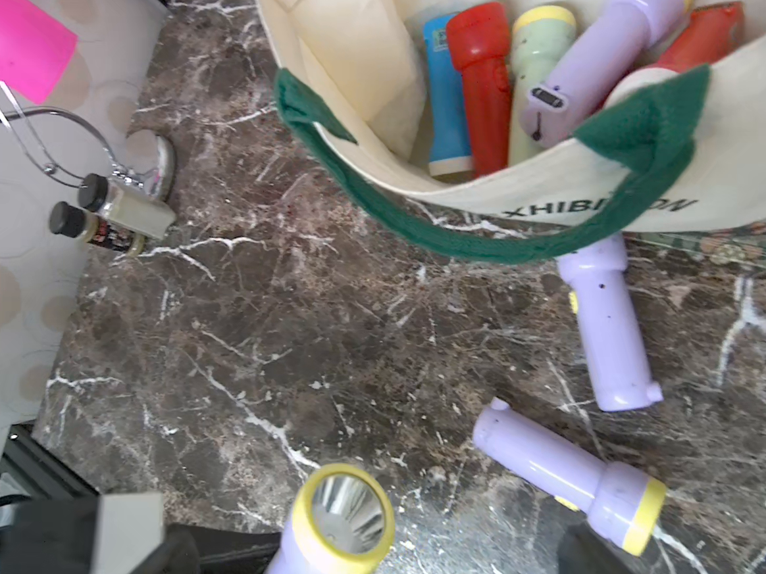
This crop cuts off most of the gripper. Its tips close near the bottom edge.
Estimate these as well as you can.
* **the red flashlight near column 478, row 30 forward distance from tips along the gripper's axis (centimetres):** 30.4
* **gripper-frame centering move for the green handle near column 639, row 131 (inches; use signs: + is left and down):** (-3.1, -2.8)
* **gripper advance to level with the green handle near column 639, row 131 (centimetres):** 7.9
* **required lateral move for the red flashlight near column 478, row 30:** right
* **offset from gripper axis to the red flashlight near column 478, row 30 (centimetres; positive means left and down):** (-7.0, -10.9)
